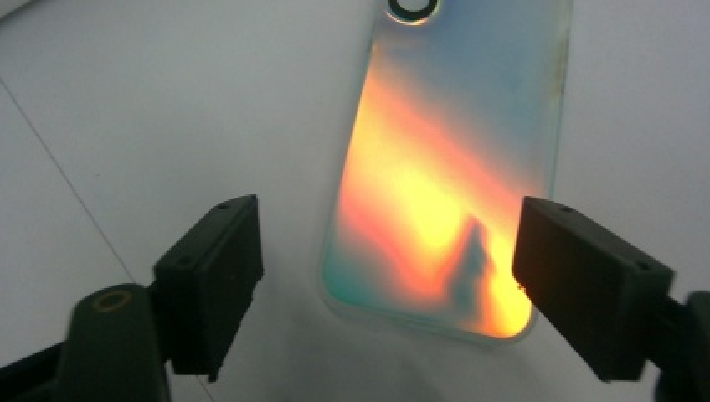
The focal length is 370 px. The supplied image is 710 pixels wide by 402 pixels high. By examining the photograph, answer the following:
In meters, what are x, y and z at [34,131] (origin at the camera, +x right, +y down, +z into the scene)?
(-0.129, -0.028, 0.146)

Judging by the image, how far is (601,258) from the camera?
0.222 ft

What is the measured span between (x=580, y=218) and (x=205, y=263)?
0.08 m

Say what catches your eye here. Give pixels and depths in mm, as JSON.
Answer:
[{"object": "phone case", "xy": [444, 159], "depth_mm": 138}]

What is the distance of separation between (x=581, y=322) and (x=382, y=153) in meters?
0.09

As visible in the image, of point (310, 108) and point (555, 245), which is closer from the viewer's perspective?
point (555, 245)

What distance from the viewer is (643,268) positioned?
0.06 metres

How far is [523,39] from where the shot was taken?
0.486ft

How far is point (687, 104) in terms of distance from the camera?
13.9cm

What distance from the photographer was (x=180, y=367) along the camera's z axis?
0.07 metres

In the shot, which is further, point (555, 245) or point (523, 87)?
point (523, 87)

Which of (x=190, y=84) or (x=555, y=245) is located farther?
(x=190, y=84)

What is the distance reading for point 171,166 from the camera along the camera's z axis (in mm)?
141

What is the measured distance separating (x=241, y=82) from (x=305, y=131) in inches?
1.35

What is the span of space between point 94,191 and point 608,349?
16.8cm

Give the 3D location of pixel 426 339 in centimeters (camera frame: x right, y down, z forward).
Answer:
(2.5, 4.7, 12.4)

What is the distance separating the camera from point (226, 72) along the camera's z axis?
0.15m

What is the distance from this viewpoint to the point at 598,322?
69 mm
